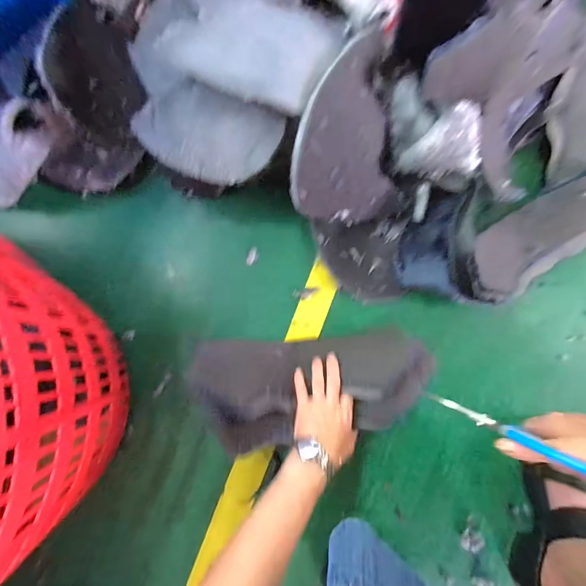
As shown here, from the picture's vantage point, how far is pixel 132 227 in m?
0.55

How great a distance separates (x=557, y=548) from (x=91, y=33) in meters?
0.90

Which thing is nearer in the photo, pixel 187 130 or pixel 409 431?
pixel 187 130

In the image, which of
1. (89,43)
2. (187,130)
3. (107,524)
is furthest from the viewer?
(107,524)

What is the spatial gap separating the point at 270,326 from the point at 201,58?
1.175 ft

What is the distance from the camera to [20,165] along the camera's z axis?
0.48m

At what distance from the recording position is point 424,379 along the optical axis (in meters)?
0.47

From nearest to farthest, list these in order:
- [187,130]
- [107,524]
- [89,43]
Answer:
[187,130]
[89,43]
[107,524]

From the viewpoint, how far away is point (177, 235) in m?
0.54

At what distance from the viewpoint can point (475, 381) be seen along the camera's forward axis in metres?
0.48

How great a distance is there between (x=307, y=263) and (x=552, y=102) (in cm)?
46.1

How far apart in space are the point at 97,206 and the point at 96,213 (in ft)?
0.04

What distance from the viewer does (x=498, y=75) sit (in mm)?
379

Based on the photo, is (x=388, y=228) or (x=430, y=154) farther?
(x=388, y=228)

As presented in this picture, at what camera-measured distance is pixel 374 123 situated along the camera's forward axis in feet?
1.35

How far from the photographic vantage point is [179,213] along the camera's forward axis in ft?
1.75

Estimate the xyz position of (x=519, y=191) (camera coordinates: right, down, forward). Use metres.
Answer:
(0.331, -0.148, 0.467)

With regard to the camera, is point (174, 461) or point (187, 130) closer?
point (187, 130)

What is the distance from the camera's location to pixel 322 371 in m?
0.46

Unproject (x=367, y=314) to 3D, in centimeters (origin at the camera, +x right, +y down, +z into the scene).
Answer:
(11.5, 3.3, 49.4)

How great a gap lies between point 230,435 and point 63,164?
0.49 m

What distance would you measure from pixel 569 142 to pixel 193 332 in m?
0.66

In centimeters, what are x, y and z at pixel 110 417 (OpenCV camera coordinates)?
(-25.0, 17.0, 43.5)
